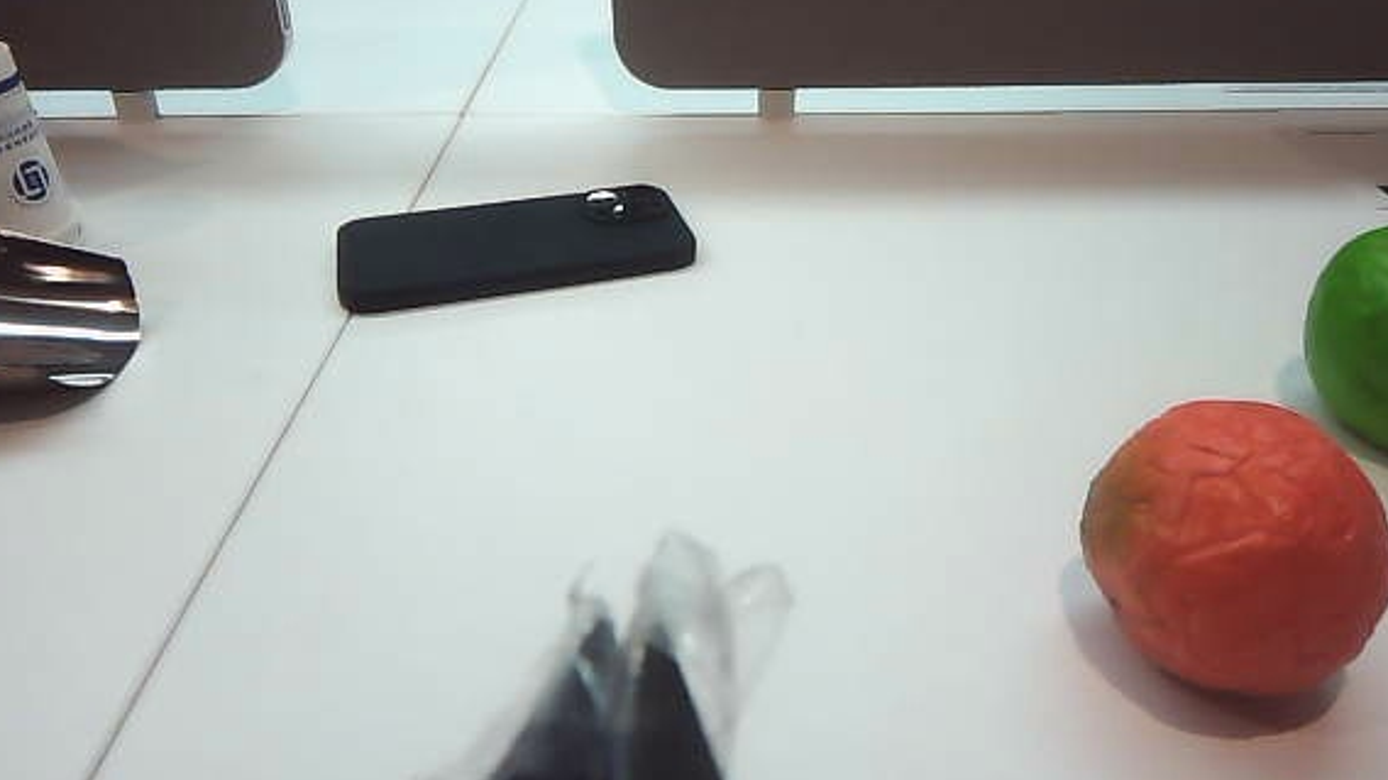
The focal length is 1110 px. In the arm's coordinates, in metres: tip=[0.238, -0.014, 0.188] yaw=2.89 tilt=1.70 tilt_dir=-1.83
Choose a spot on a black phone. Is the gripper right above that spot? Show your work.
Black phone: pixel (519, 245)
Going straight down, the gripper lands: below the image
Gap right in the image ≈ -0.098 m
Gap up in the image ≈ 0.404 m
Image right, in the arm's axes = (cos(yaw), sin(yaw)) = (cos(2.89), sin(2.89)) = (-0.969, 0.249)
Image up, in the arm's axes = (-sin(yaw), cos(yaw)) = (-0.249, -0.969)
Move = gap right * image right + gap up * image up = -0.098 * (-0.969, 0.249) + 0.404 * (-0.249, -0.969) = (-0.006, -0.416) m
New position = tip + move = (0.238, -0.014) + (-0.006, -0.416) = (0.232, -0.430) m
Length of the move = sqrt((-0.006)^2 + (-0.416)^2) = 0.416 m
Lined up (within 0.02 m)? 0.416 >= 0.02, so no
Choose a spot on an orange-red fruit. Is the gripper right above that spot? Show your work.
Orange-red fruit: pixel (1242, 548)
Going straight down, the gripper lands: below the image
Gap right in the image ≈ 0.127 m
Gap up in the image ≈ 0.148 m
Image right, in the arm's axes = (cos(yaw), sin(yaw)) = (cos(2.89), sin(2.89)) = (-0.969, 0.249)
Image up, in the arm's axes = (-sin(yaw), cos(yaw)) = (-0.249, -0.969)
Move = gap right * image right + gap up * image up = 0.127 * (-0.969, 0.249) + 0.148 * (-0.249, -0.969) = (-0.160, -0.112) m
New position = tip + move = (0.238, -0.014) + (-0.160, -0.112) = (0.078, -0.126) m
Length of the move = sqrt((-0.160)^2 + (-0.112)^2) = 0.195 m
Lined up (within 0.02 m)? 0.195 >= 0.02, so no
